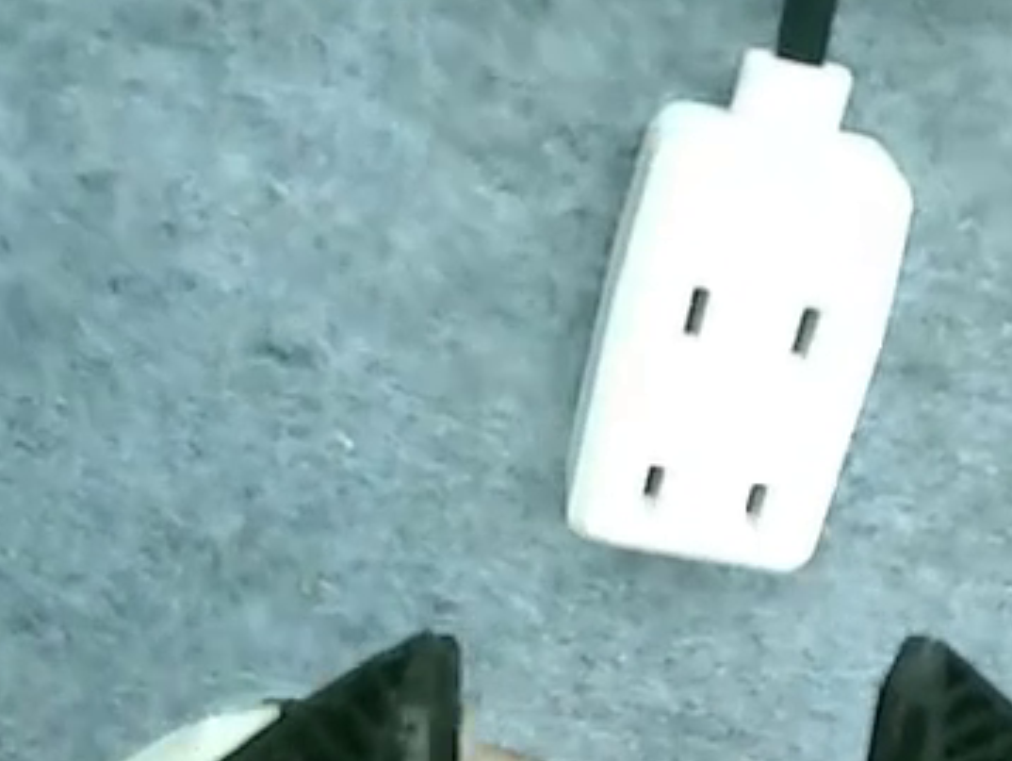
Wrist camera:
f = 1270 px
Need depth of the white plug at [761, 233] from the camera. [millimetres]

Approximately 135 millimetres

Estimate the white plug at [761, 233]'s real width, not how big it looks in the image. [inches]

Approximately 1.2 inches

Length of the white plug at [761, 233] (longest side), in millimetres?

Approximately 56 millimetres

